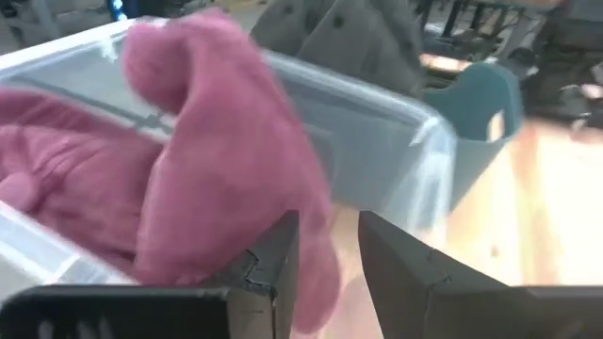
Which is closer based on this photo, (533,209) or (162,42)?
(162,42)

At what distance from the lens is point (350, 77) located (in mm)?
243

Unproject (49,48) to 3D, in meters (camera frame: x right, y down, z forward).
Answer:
(-0.174, -0.085, 0.207)

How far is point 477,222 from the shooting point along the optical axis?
0.320 m

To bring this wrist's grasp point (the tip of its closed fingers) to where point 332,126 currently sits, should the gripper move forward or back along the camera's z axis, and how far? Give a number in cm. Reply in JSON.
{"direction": "forward", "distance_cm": 11.4}

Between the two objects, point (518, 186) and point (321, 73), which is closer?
point (321, 73)

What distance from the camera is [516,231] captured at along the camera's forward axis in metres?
0.312

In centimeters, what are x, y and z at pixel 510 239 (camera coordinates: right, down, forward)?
(20.8, 6.8, 30.4)

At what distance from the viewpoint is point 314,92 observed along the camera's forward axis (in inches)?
8.55

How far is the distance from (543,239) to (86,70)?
436 mm

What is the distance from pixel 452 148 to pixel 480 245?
177mm

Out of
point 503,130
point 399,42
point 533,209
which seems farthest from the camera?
point 533,209

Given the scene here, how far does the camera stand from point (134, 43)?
112mm

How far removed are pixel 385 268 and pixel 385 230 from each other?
1.1 cm

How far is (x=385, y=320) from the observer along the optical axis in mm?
82

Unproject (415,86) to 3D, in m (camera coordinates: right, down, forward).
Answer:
(0.105, -0.080, 0.284)

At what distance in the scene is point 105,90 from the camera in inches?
9.29

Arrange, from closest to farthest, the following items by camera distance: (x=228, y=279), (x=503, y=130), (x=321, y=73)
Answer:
1. (x=228, y=279)
2. (x=321, y=73)
3. (x=503, y=130)

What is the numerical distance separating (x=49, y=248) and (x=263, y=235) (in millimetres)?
91

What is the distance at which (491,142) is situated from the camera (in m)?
0.227

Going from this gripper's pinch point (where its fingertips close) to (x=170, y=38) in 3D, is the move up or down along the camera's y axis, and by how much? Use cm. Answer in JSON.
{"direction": "up", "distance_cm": 6.7}

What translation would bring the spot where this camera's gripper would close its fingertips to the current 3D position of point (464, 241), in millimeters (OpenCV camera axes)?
(150, 50, 192)

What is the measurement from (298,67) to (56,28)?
3530mm

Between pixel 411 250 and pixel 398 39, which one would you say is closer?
pixel 411 250

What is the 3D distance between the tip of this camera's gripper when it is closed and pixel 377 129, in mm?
118

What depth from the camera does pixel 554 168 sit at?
392 mm

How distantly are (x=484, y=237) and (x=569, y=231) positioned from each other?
9.5cm
